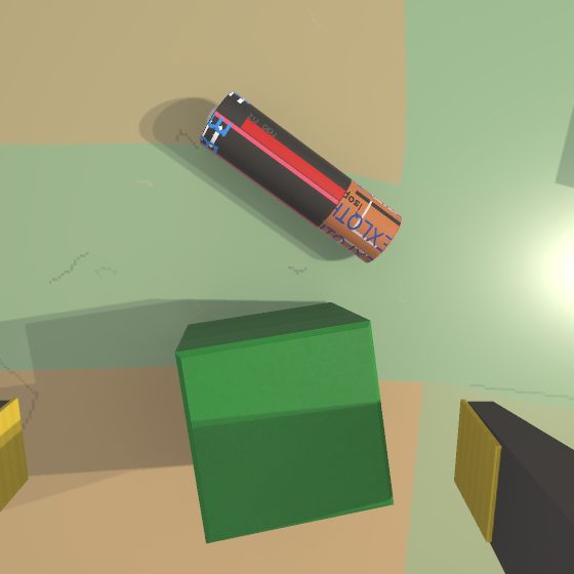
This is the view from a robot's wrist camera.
The actual distance between the surface at (554,278) and the block at (283,418) is close to 9 cm.
Looking through the camera, the battery at (299,177) is about 11 cm away.
The block at (283,418) lies at roughly 9 cm from the camera.
The surface at (485,374) has a depth from the camera of 14 cm.
In camera coordinates, the surface at (280,128) has a depth of 12 cm.
The distance between the lens and the surface at (135,160) is 12 cm.
